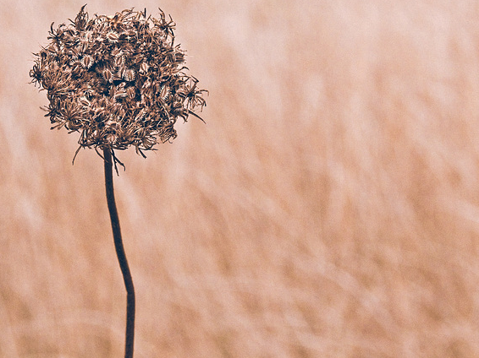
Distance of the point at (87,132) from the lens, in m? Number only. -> 0.205
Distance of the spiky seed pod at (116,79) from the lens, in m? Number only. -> 0.217
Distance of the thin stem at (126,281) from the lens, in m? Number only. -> 0.200
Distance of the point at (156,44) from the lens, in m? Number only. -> 0.220
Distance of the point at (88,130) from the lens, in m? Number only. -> 0.205
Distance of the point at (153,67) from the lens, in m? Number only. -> 0.217
